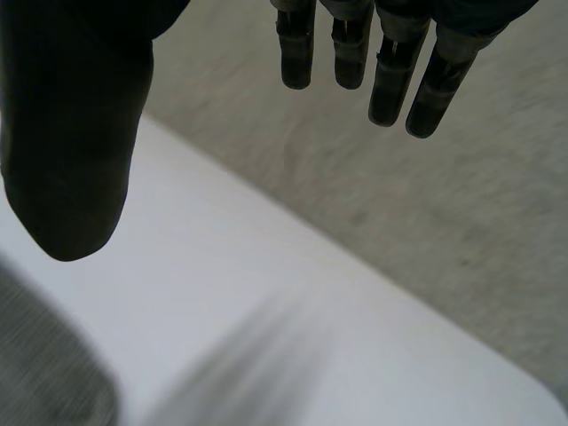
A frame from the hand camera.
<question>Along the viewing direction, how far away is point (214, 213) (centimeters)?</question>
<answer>The camera is 60.4 centimetres from point (214, 213).</answer>
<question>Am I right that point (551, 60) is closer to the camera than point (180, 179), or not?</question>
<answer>Yes.</answer>
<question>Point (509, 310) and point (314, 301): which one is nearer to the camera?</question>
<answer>Should be point (314, 301).</answer>
